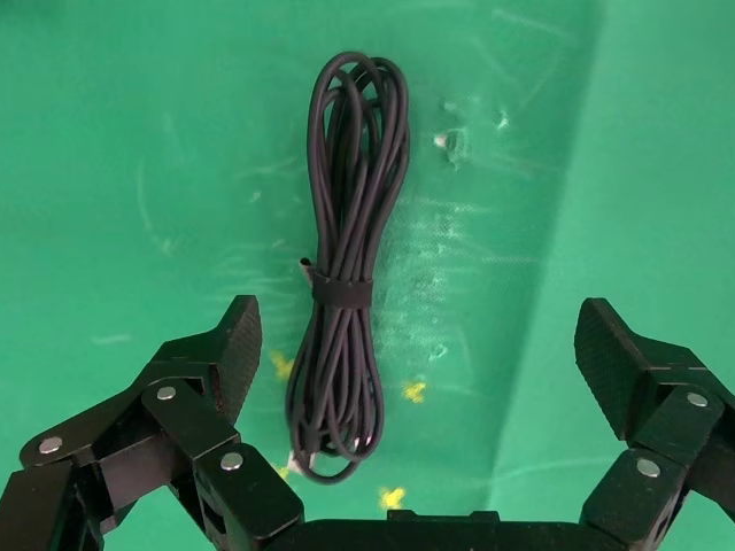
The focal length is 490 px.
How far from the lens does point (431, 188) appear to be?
19.9 cm

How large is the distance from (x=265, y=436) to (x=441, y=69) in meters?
0.184

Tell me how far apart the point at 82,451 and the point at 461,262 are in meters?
0.154

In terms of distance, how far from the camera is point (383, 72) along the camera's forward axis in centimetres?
17.3

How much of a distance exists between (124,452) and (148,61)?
0.477 ft

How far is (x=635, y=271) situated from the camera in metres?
0.213

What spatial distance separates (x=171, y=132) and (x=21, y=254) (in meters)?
0.091

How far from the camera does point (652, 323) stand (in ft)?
0.727

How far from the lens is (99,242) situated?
0.710ft

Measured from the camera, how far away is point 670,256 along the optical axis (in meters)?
0.211

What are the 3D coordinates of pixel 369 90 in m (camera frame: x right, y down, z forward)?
(0.001, -0.069, 0.182)

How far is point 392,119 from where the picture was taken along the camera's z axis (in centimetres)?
17.4

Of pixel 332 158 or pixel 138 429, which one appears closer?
pixel 138 429

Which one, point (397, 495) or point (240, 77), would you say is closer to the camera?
point (240, 77)

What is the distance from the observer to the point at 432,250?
207 mm

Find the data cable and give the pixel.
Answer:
[350,247]

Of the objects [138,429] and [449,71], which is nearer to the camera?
[138,429]

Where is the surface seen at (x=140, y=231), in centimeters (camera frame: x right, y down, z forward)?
(-9.6, -1.9, 21.3)
